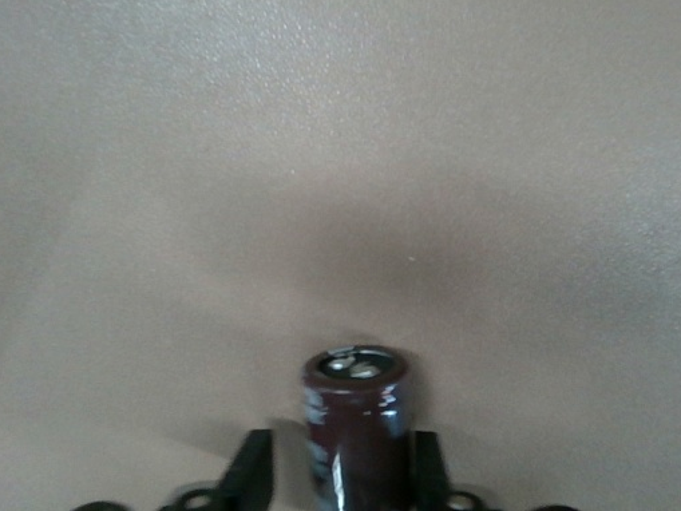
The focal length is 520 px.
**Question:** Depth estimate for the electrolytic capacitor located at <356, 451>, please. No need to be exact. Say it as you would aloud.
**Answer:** Five inches.

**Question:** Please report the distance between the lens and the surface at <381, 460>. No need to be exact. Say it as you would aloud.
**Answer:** Five inches.

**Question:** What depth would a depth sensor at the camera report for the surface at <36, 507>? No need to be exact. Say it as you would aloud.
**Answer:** Seven inches.

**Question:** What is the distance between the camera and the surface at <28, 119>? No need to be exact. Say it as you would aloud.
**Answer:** Six inches.

